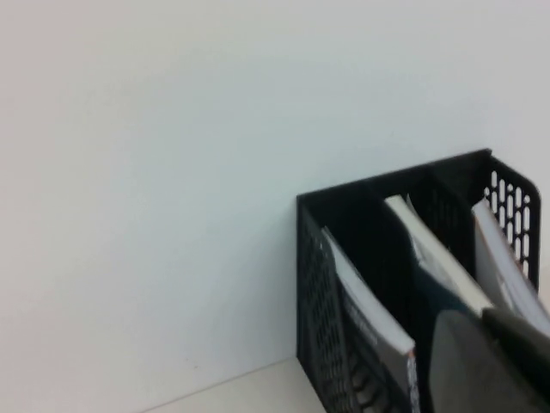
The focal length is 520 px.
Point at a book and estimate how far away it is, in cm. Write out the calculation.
Position in the image: (436, 260)
Edge pixels: (422, 267), (445, 248)
Apparent span = sqrt((445 - 422)^2 + (267 - 248)^2) = 30 px
Physical span: about 2.9 cm
Distance from the camera = focal length * physical span / apparent span = 520 * 2.9 / 30 = 50.3 cm
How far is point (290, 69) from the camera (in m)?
0.503
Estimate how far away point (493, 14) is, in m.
0.547
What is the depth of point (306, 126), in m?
0.544
